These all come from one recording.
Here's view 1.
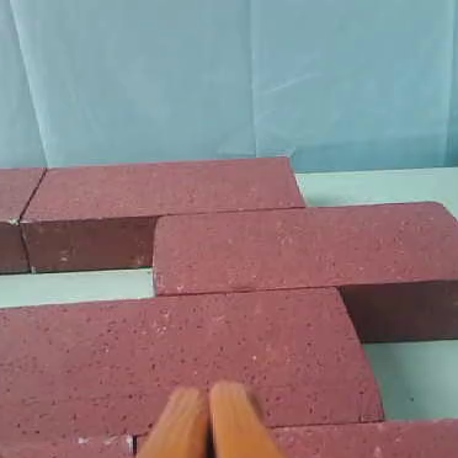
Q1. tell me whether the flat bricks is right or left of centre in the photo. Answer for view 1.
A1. left

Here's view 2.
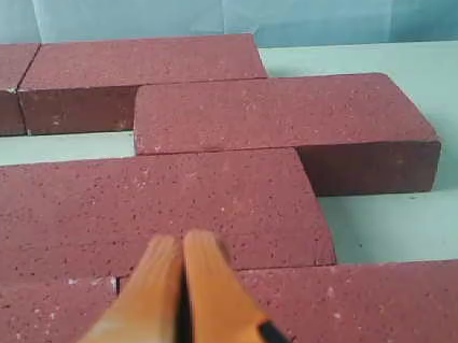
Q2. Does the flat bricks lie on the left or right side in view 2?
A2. left

